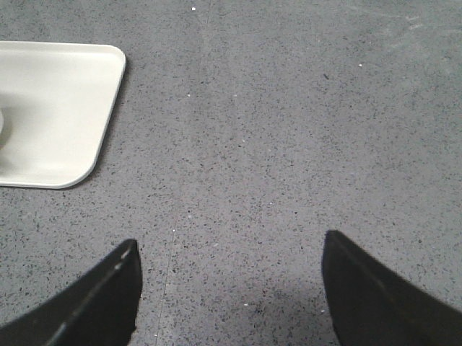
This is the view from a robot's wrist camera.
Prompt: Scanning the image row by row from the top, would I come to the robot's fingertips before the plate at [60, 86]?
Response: No.

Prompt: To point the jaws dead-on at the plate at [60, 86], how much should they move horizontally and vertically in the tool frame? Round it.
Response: 22 centimetres left / 0 centimetres up.

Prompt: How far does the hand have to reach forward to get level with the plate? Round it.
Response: 36 centimetres.

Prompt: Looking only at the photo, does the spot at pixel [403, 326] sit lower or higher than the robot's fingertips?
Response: Lower.

